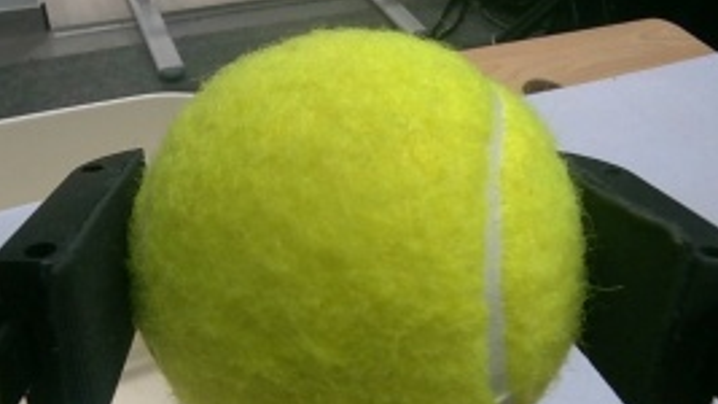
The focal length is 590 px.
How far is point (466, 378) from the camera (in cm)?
7.5
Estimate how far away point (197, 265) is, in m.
0.080
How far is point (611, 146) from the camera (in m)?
0.462
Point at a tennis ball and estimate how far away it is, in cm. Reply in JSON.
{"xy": [356, 249], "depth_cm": 7.1}
